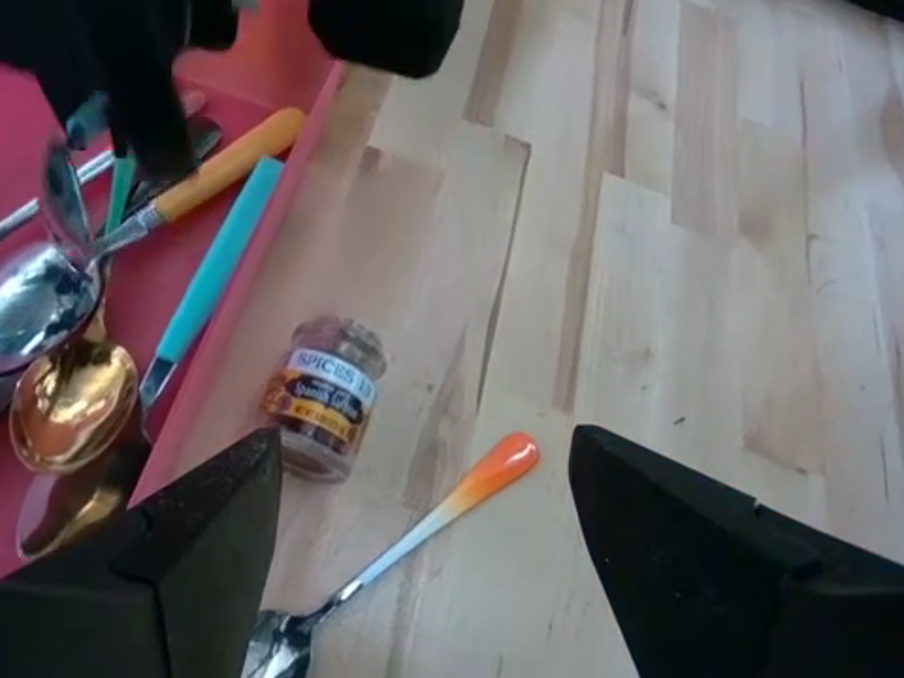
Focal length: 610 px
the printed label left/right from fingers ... left by 1.1 in
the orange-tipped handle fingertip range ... 5.6 in
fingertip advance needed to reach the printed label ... 4.0 in
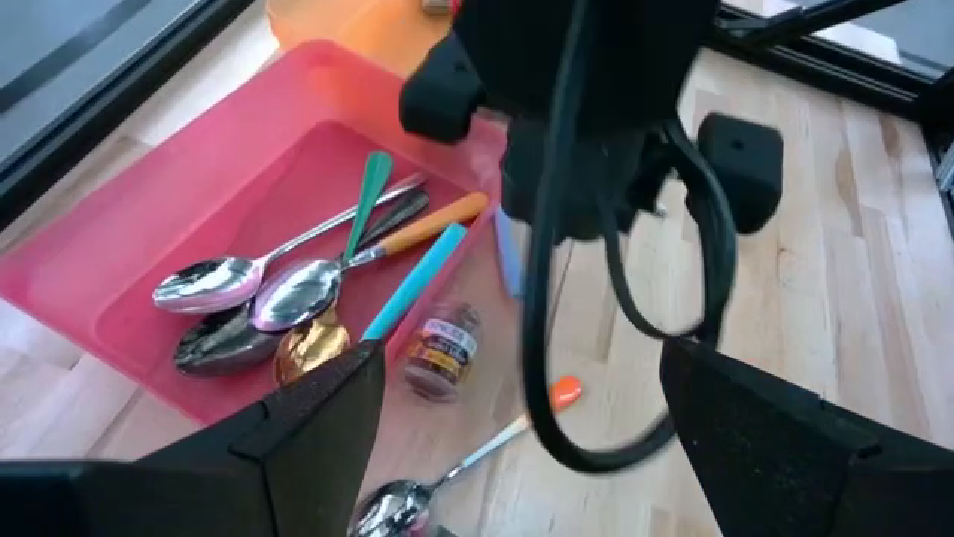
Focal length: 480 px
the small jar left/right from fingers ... left by 1.3 in
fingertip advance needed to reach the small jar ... 6.0 in
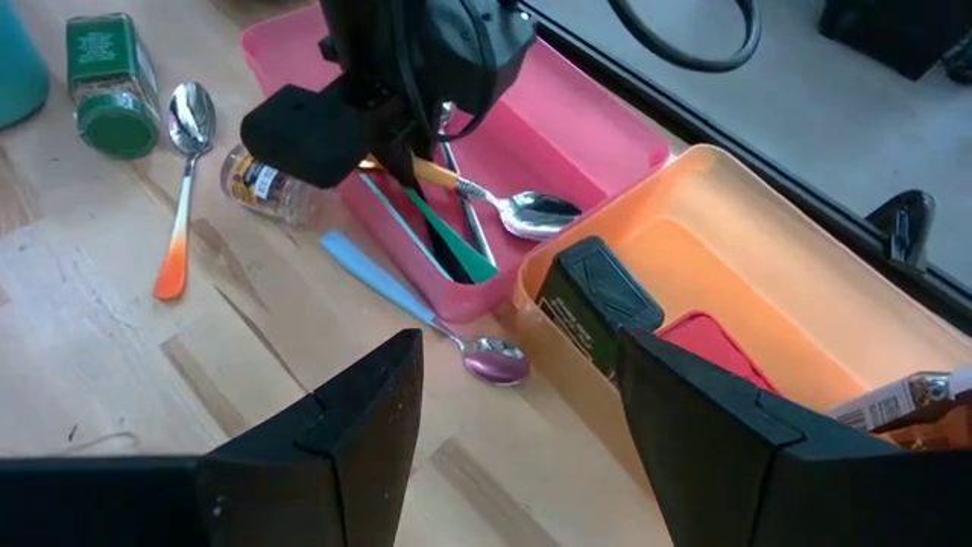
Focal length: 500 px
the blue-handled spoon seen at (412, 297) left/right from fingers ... left by 2.2 in
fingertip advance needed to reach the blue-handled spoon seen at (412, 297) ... 7.5 in
